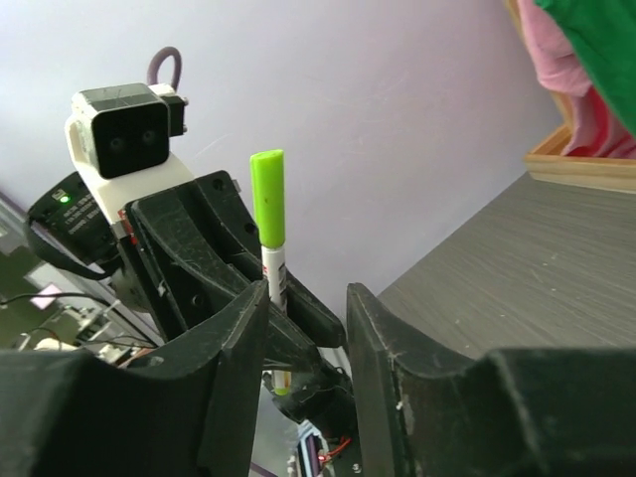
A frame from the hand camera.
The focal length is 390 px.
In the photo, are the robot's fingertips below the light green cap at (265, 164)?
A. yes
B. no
A
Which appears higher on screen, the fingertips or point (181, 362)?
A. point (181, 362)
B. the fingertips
B
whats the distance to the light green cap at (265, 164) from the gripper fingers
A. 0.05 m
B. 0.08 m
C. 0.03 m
A
